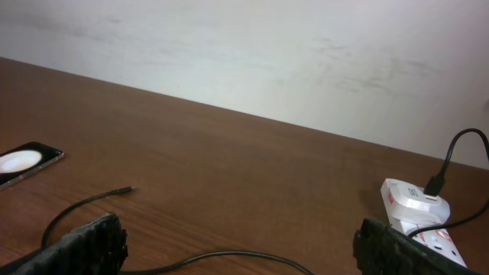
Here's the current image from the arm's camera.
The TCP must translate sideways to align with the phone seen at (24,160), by 33 cm left.
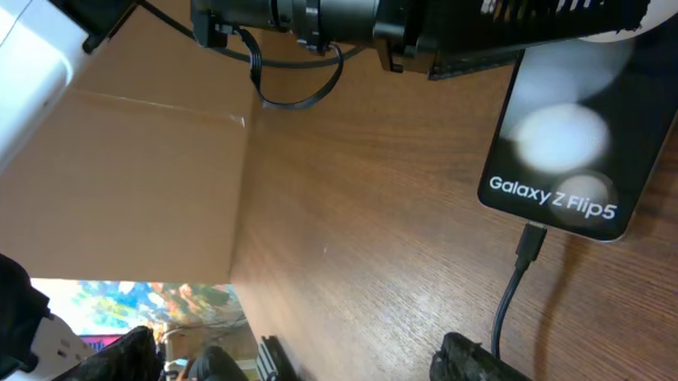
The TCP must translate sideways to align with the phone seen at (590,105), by 15 cm right.
